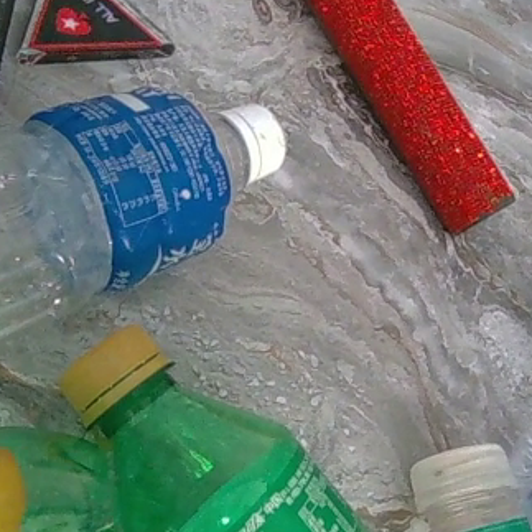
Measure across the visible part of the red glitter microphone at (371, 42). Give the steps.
Actual size: about 4.0 cm
Endpoints: (342, 60), (407, 22)
Apparent size = sqrt((407 - 342)^2 + (60 - 22)^2) = 75 px
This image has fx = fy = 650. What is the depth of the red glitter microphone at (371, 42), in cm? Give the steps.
Distance = focal length * actual size / apparent size = 650 * 4.0 / 75 = 34.7 cm
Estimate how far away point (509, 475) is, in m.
0.25
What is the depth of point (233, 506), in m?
0.17
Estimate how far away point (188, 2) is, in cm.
32.7
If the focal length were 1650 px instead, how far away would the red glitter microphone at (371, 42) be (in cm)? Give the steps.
Distance = focal length * actual size / apparent size = 1650 * 4.0 / 75 = 88.0 cm
